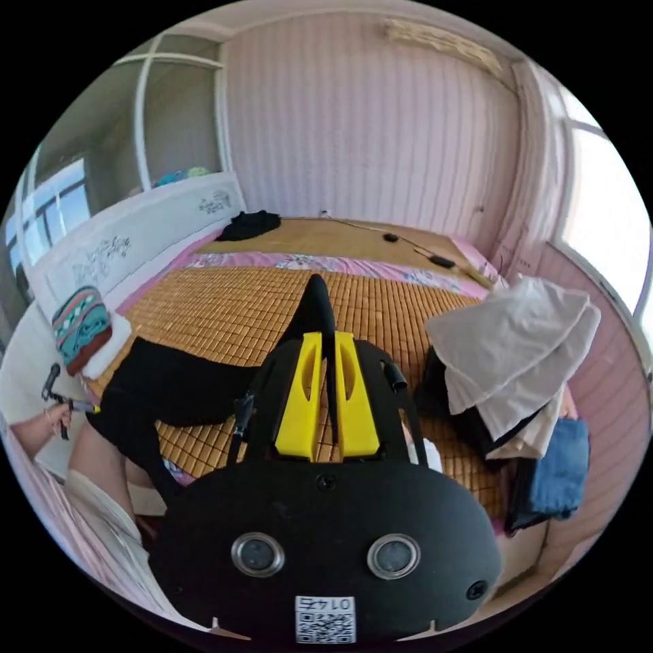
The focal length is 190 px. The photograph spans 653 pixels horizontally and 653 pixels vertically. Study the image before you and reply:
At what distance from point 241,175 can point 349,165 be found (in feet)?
4.32

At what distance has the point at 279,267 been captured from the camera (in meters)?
1.09

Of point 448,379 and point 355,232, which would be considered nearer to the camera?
point 448,379

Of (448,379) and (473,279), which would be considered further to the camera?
(473,279)

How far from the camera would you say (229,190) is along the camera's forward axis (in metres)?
1.68

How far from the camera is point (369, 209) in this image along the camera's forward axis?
1859mm

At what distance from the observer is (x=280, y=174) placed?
1.71m

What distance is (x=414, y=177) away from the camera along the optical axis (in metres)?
1.49

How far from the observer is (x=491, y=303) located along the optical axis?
0.38 metres

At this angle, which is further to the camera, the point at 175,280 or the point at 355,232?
the point at 355,232

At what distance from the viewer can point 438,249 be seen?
55.72 inches

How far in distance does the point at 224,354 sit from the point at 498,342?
82.9cm

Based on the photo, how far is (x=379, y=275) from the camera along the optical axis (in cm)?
103.8

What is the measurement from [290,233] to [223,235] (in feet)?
2.20

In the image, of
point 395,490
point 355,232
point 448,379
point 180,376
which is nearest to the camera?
point 395,490

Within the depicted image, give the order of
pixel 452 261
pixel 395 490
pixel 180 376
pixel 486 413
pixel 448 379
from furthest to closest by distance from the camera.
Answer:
pixel 452 261 → pixel 180 376 → pixel 448 379 → pixel 486 413 → pixel 395 490

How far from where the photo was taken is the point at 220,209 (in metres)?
1.65

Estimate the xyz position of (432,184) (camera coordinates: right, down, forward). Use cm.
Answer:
(112.0, -156.8, 148.5)

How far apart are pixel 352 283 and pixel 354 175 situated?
5.183ft

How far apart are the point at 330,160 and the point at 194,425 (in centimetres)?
240.4

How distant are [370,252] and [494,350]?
1.13 m

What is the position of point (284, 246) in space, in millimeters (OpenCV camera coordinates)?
(-319, -648, 1341)

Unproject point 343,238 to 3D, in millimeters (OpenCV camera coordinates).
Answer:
(140, -780, 1474)
